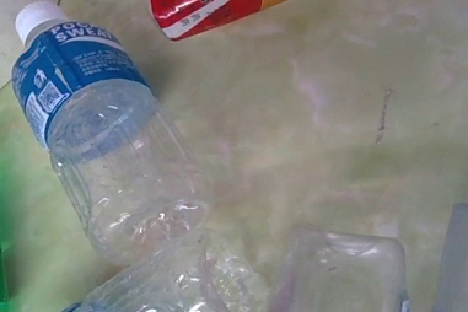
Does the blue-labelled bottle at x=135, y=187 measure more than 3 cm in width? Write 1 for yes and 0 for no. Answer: 1
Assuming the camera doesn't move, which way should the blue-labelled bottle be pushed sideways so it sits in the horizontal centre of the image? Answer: right
